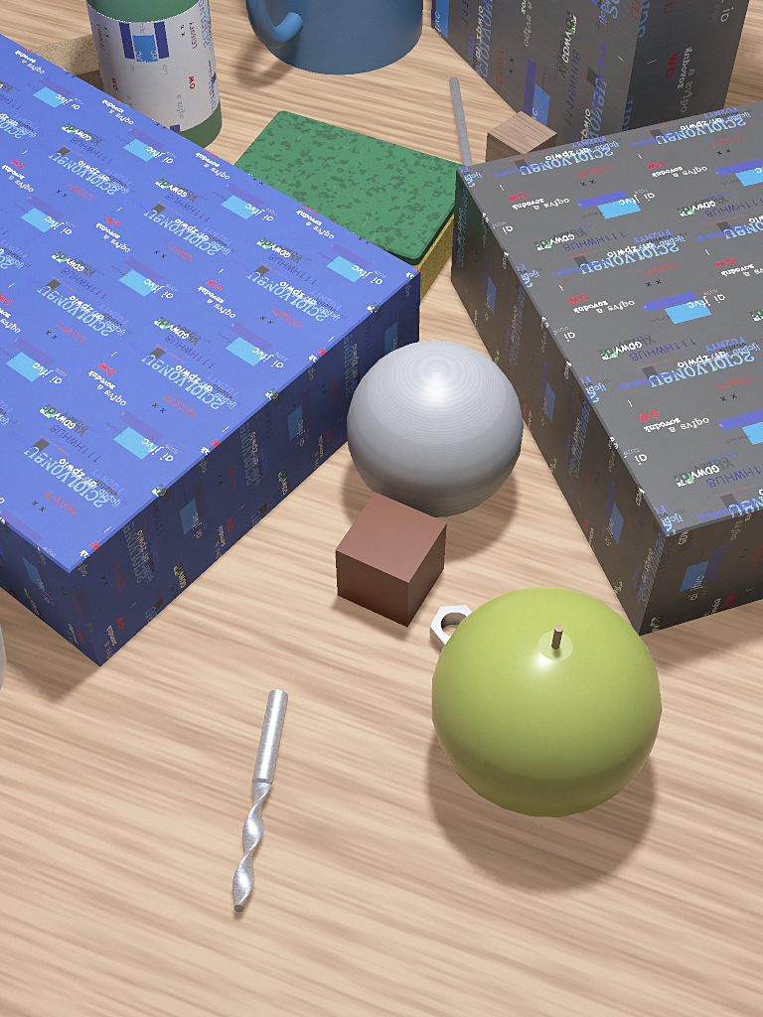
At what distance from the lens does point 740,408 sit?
1.555 ft

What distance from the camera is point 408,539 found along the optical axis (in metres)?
0.483

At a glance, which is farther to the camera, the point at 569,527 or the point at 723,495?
the point at 569,527

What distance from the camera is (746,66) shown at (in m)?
0.701

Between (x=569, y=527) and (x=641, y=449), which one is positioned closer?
(x=641, y=449)

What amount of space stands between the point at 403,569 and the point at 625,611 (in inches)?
3.42

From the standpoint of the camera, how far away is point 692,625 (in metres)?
0.496

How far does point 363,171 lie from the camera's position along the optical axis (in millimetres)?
602

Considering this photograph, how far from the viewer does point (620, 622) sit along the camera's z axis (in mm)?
427

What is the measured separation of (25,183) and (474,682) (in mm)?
291

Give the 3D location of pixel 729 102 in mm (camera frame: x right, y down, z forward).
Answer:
(176, -206, 682)

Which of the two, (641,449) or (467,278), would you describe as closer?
(641,449)

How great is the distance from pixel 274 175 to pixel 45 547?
235 mm

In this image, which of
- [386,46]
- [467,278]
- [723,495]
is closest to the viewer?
[723,495]

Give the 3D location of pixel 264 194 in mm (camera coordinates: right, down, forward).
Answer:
(-47, -128, 547)

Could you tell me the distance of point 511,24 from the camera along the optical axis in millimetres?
647

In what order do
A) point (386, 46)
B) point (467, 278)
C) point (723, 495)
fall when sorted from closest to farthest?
point (723, 495), point (467, 278), point (386, 46)

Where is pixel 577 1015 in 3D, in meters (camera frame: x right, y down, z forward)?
(0.060, 0.155, 0.412)

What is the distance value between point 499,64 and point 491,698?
386 mm

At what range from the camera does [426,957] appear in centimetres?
42.3

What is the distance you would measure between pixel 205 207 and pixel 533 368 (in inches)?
5.80

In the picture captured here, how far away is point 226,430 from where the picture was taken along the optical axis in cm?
47.2

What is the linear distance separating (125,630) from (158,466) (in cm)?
6.5
